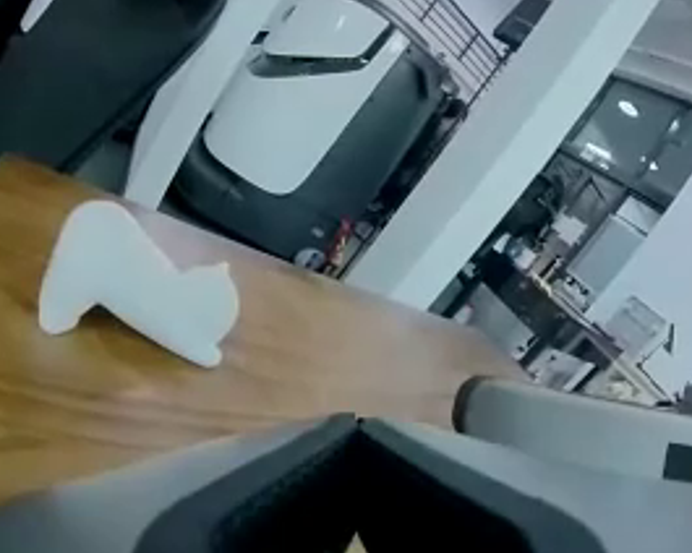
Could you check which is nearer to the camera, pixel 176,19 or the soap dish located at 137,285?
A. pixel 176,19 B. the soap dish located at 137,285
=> B. the soap dish located at 137,285
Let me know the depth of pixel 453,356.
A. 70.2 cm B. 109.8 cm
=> A. 70.2 cm
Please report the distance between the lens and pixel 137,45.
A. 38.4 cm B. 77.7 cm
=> A. 38.4 cm
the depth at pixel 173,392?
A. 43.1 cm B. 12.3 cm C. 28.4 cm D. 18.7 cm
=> C. 28.4 cm
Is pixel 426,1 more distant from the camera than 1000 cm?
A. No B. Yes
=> A. No
